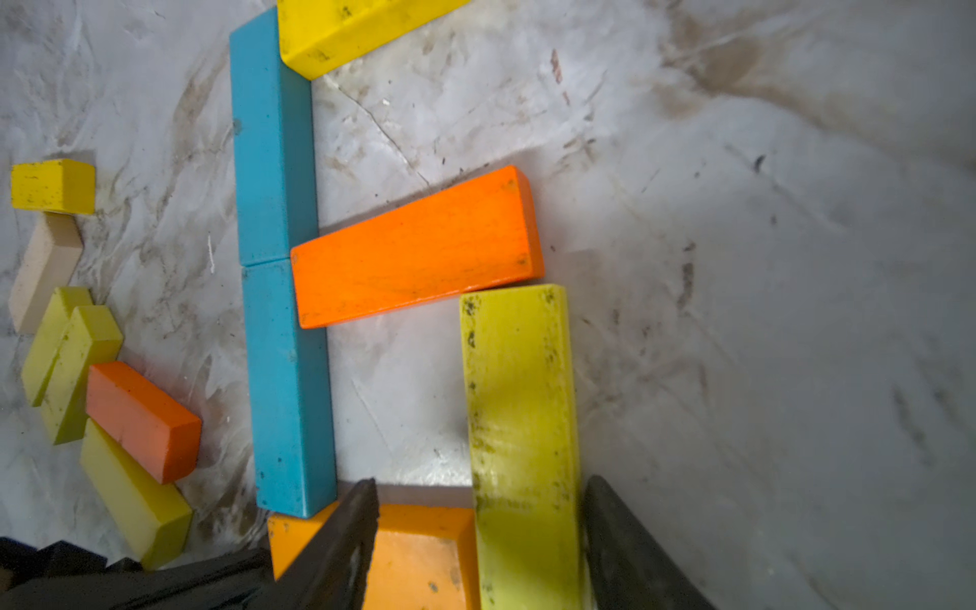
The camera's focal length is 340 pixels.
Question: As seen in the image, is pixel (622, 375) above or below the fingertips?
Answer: above

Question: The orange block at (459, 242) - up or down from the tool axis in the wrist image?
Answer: up

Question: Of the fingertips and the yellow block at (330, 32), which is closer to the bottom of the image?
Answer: the fingertips

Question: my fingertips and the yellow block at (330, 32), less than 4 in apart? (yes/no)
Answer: no

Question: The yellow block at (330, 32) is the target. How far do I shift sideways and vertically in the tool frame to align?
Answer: 2.1 in left and 4.4 in up

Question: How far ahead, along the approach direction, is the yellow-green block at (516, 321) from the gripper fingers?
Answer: roughly 0.6 in

